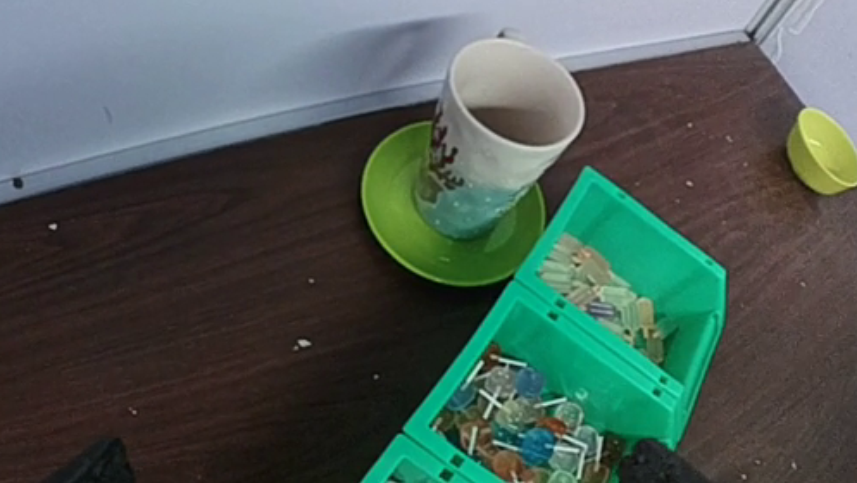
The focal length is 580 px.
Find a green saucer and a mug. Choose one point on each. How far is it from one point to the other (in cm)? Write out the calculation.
Green saucer: pixel (447, 261), depth: about 43.9 cm
Mug: pixel (512, 109), depth: about 41.0 cm
Gap in the image plane: about 12.1 cm
Depth gap = 43.9 - 41.0 = 2.9 cm
Straight-line distance = sqrt(gap in the image plane^2 + depth gap^2) = sqrt(12.1^2 + 2.9^2) = 12.4 cm
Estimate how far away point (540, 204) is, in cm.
46.5
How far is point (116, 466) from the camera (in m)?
0.081
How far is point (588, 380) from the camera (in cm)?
35.4
